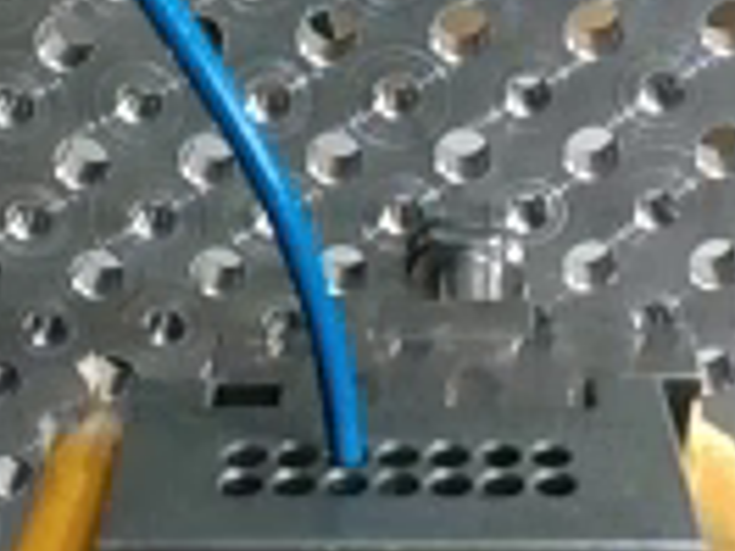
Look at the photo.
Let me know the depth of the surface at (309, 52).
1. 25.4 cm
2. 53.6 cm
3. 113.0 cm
1. 25.4 cm
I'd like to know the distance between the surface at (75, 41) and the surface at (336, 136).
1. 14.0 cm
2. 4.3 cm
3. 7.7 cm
2. 4.3 cm
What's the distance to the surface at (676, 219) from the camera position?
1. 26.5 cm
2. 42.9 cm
1. 26.5 cm
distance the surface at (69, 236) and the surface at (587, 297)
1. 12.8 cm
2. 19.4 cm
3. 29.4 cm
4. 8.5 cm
4. 8.5 cm
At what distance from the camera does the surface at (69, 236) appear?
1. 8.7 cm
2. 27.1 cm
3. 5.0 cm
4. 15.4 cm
2. 27.1 cm
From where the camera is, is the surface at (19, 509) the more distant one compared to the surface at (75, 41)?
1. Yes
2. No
1. Yes
